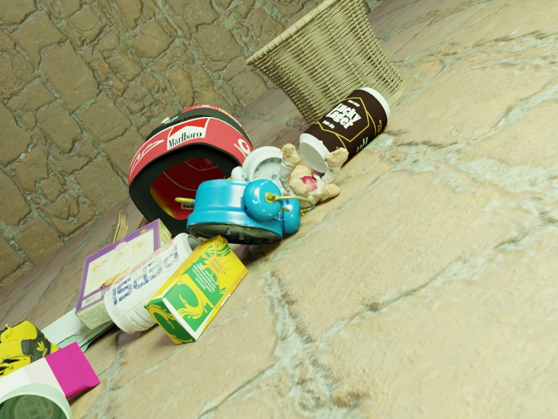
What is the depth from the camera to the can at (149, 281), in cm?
69.4
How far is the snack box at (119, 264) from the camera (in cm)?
81.6
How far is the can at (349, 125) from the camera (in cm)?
77.0
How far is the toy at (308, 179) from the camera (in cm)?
70.1
